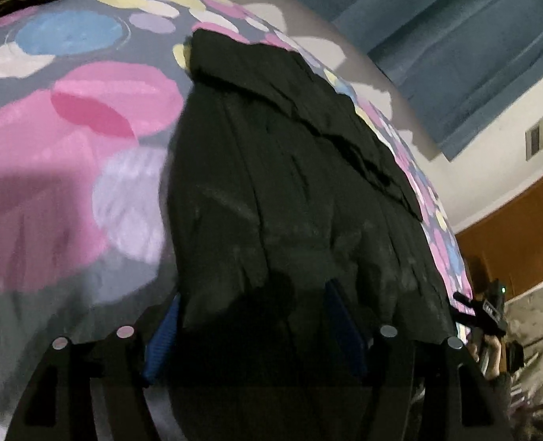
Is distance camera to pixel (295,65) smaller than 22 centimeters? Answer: No
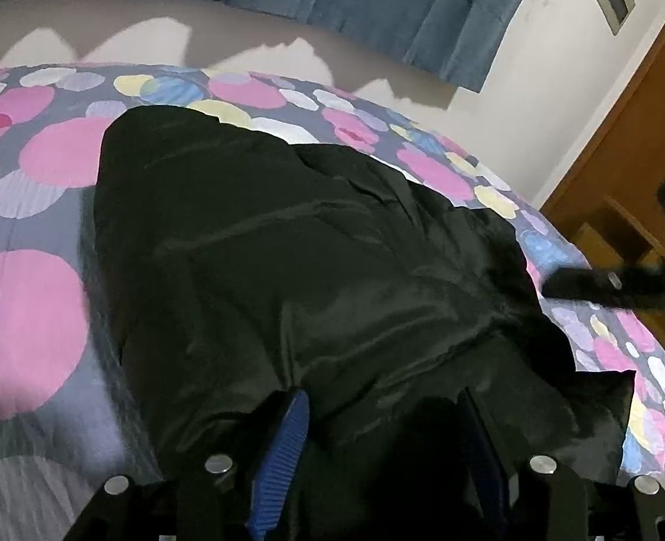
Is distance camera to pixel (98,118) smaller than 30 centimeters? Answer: No
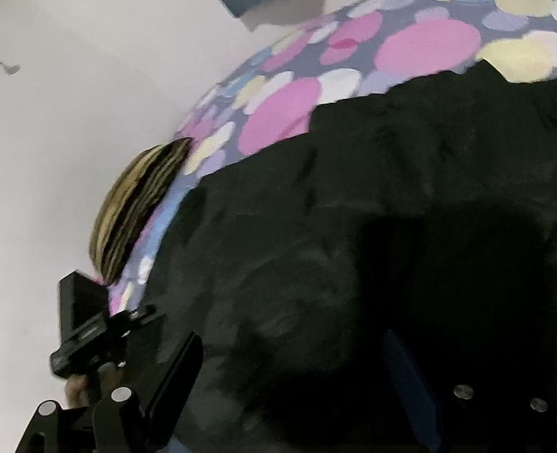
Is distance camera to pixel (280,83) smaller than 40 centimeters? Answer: No
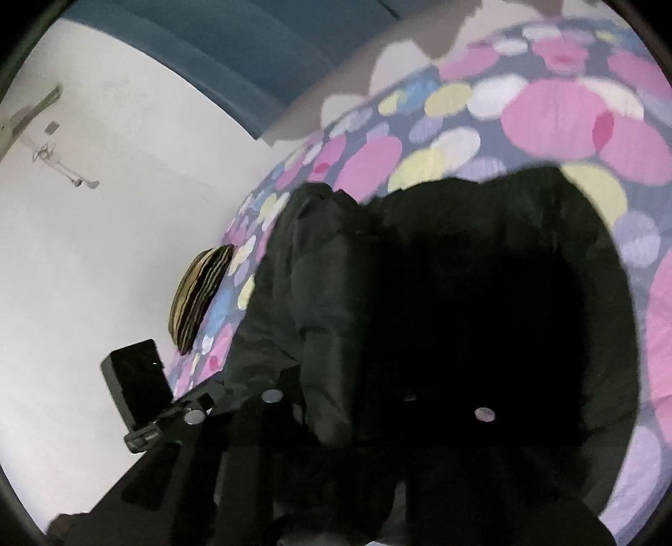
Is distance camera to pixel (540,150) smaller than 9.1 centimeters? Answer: No
